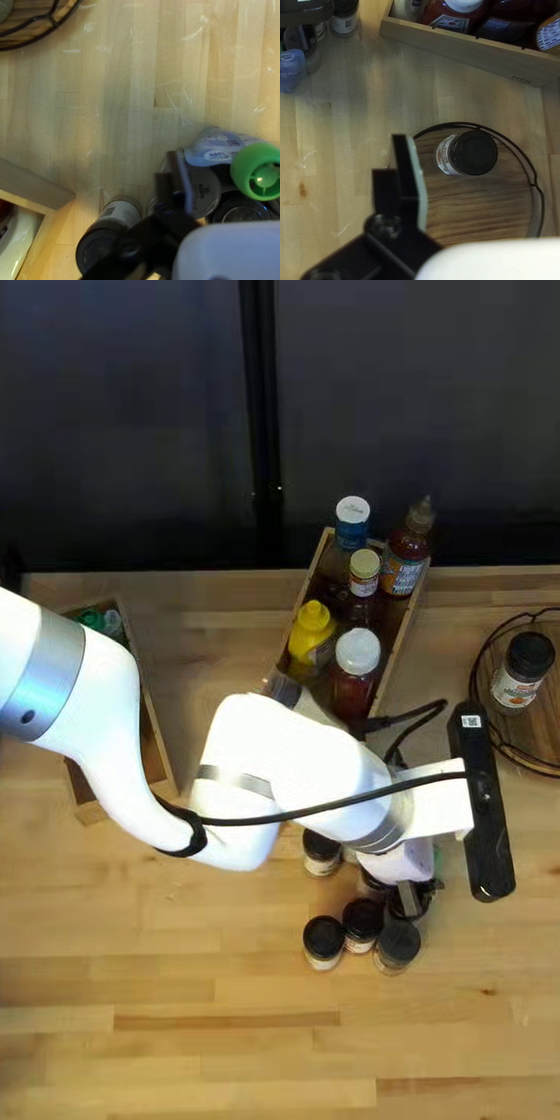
**Question:** Straight-line distance, the red bottle @ (455, 4) to pixel (399, 32)? Answer in a sentence.
**Answer:** Going straight from the red bottle @ (455, 4) to pixel (399, 32) covers 0.124 m.

**Question:** Out of pixel (512, 121) and the red bottle @ (455, 4), which one is the farther away? Answer in a sentence.
**Answer:** Of pixel (512, 121) and the red bottle @ (455, 4), the more distant from the viewpoint is pixel (512, 121).

**Question:** Range to pixel (477, 191)? Answer in a sentence.
**Answer:** The image puts pixel (477, 191) at a depth of 0.641 m.

**Question:** Can you estimate how far pixel (452, 177) is from pixel (518, 20)? Answer in a sentence.
**Answer:** The segment joining pixel (518, 20) and pixel (452, 177) has a length of 0.237 m.

**Question:** Does pixel (463, 208) sit beyond the 1 m mark from the camera?
**Answer:** no

